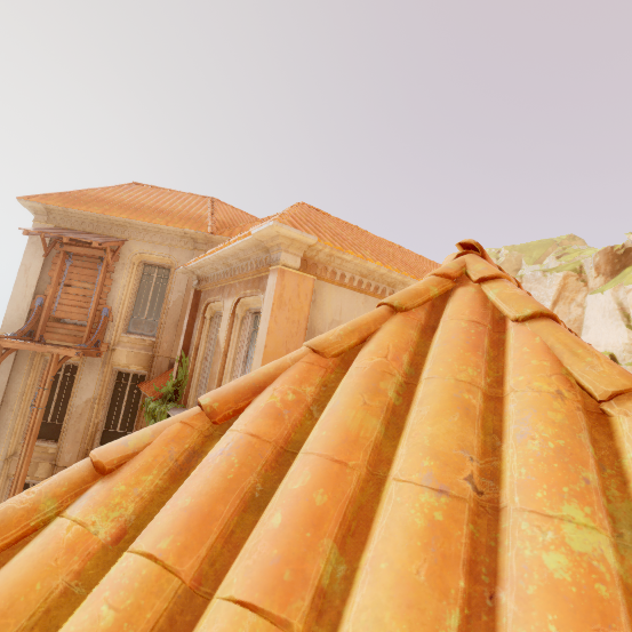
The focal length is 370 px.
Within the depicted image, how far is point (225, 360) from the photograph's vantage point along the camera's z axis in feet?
27.9

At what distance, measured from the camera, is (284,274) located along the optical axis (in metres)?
6.70

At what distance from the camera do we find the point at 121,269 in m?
13.1

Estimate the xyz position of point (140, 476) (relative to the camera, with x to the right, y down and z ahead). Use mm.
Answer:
(-477, 434, 1039)

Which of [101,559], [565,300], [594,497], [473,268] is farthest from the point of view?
[565,300]

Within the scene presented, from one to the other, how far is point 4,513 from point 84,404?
44.6 ft

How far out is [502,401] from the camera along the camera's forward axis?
3.61ft

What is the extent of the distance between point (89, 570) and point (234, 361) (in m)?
7.73

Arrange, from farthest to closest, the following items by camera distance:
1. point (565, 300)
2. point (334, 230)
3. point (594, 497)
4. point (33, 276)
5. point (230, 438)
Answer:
point (565, 300), point (33, 276), point (334, 230), point (230, 438), point (594, 497)

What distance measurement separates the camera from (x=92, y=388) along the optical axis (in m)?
12.6

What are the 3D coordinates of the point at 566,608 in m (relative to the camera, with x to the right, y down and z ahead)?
(0.42, 0.49, 0.62)

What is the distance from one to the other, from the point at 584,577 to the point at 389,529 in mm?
353

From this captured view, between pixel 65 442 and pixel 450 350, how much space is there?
47.5 feet

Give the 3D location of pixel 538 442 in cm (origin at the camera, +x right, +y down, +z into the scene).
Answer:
(56, 32, 90)

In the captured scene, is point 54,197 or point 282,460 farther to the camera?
point 54,197

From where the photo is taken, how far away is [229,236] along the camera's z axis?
43.0 feet

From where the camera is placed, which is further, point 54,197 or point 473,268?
point 54,197

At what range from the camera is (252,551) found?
81 cm

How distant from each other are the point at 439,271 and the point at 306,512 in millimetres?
1303

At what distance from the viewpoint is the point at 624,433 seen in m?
0.91

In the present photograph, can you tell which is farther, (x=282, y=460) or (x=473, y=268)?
(x=473, y=268)

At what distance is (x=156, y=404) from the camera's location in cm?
1010

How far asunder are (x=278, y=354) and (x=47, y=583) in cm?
578
